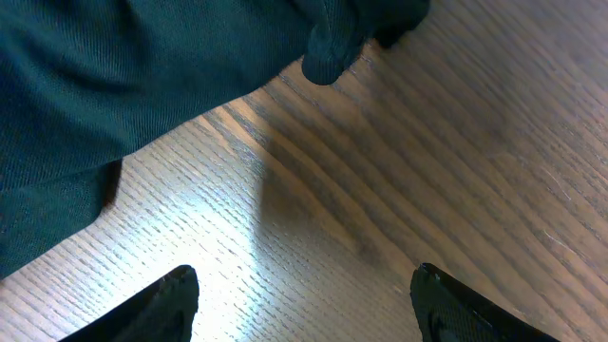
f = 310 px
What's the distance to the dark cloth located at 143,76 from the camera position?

About 127mm

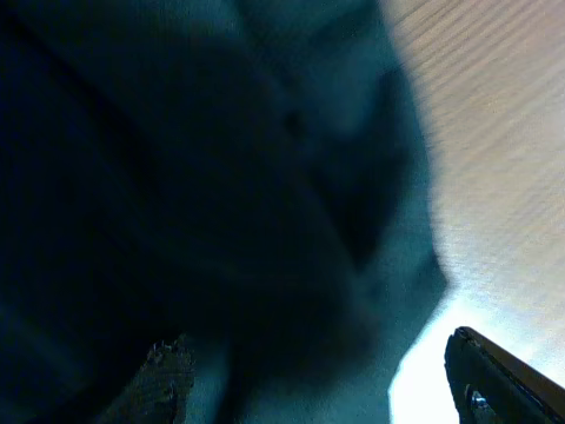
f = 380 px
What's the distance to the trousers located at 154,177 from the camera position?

About 107mm

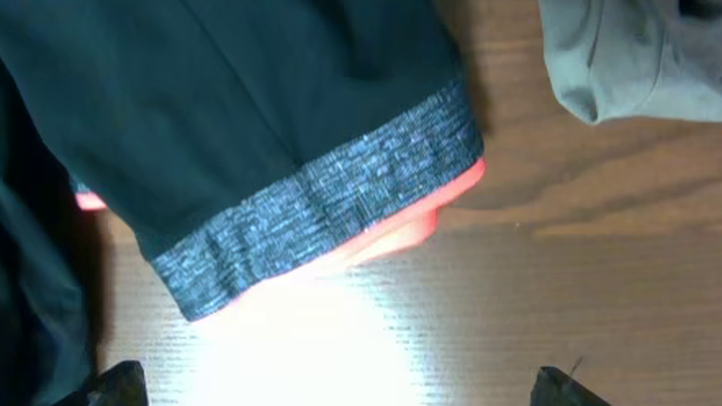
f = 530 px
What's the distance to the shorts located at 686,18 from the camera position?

About 163mm

